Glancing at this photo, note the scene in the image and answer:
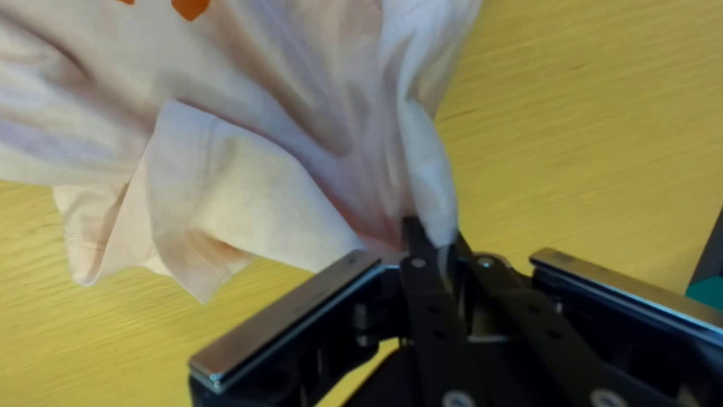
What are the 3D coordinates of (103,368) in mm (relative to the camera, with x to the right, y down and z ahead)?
(-156, 99, 250)

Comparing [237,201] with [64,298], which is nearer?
[237,201]

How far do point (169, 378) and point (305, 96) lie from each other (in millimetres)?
209

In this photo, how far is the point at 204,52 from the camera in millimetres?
164

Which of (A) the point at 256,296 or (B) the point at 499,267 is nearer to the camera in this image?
(B) the point at 499,267

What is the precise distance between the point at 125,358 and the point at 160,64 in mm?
182

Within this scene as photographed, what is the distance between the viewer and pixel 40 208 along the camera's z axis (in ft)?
0.607

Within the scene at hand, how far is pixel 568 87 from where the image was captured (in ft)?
0.721

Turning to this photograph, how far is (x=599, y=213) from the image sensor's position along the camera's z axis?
0.282 metres

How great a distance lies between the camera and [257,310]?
104 millimetres

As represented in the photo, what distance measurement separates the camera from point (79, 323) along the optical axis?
0.226 metres

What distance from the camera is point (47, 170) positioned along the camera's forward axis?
167mm

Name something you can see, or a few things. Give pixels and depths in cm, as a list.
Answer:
- shirt (242,193): 18.2 cm

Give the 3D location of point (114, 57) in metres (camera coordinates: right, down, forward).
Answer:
(-0.094, -0.056, 0.159)

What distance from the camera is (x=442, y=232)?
14.9cm

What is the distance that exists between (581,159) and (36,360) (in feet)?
1.103

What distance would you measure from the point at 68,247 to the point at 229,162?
9.0 cm

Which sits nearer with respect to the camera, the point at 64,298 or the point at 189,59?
the point at 189,59
